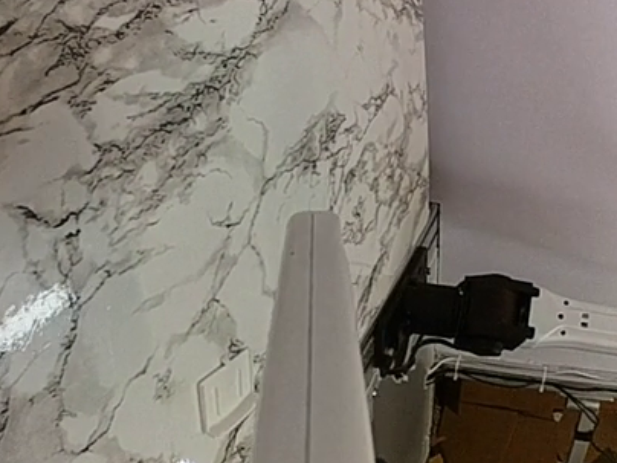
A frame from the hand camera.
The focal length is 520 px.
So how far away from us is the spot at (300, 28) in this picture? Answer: about 31.2 cm
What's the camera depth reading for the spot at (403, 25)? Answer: about 52.5 cm
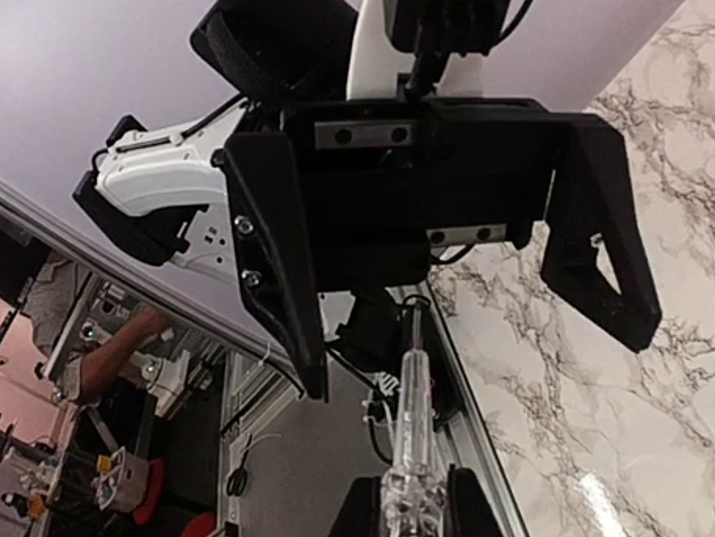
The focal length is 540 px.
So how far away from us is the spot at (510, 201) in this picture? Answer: about 20.5 cm
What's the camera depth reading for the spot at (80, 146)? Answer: about 67.6 cm
